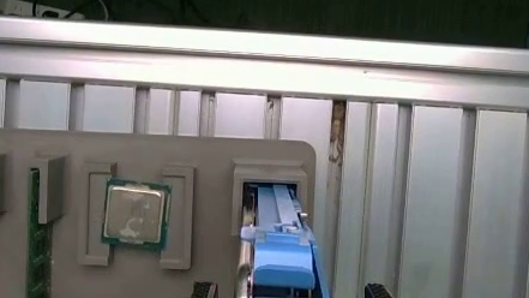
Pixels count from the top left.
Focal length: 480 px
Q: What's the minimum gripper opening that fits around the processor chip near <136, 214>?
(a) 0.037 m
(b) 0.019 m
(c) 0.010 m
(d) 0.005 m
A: a
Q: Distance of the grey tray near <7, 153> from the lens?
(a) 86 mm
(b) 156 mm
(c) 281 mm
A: c
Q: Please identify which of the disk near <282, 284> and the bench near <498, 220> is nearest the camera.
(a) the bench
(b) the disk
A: b
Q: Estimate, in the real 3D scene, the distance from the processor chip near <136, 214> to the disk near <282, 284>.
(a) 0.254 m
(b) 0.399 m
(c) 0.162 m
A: c
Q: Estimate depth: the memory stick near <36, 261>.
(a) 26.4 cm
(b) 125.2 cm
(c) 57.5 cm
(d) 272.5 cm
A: a
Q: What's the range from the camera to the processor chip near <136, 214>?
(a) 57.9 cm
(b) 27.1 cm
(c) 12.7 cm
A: b
